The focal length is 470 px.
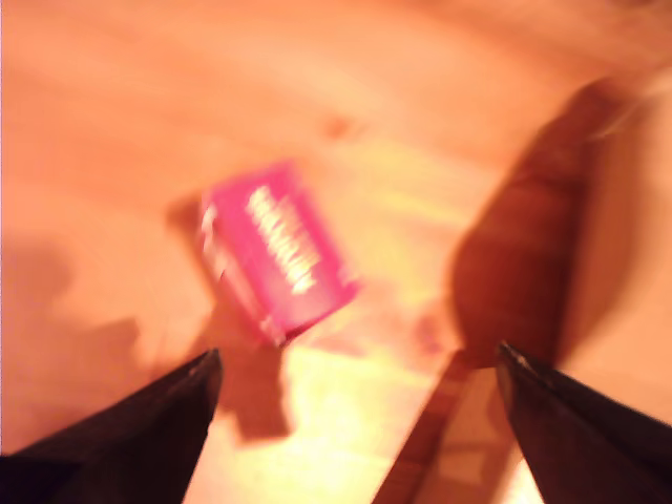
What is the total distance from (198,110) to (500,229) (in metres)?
0.163

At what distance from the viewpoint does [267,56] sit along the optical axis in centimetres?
23.5

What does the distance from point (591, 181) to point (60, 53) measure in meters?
0.278

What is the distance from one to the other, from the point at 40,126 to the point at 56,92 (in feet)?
0.055

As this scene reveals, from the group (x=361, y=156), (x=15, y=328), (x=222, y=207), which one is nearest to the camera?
(x=222, y=207)

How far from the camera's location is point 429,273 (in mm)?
239

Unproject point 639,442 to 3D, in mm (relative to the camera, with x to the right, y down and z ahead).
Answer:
(50, 31, 78)

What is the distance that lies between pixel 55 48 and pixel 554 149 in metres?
0.256

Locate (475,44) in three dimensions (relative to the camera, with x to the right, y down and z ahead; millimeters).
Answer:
(76, -119, 267)

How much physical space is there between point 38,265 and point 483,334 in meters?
0.205

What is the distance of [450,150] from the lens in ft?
0.829

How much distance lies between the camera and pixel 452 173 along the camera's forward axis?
25.1 cm

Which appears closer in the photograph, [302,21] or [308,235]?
[308,235]

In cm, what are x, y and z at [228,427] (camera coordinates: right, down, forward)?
(-4.8, 7.4, 20.5)

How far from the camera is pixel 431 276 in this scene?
9.40 inches

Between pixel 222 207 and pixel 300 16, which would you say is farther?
pixel 300 16

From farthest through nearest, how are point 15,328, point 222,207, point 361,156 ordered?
1. point 361,156
2. point 15,328
3. point 222,207

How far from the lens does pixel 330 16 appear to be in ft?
0.811

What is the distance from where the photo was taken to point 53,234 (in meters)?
0.200

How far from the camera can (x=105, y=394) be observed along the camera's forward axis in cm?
19.6

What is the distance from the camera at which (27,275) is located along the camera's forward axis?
7.67 inches

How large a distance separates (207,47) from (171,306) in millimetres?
124

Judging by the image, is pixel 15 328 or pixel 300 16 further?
pixel 300 16
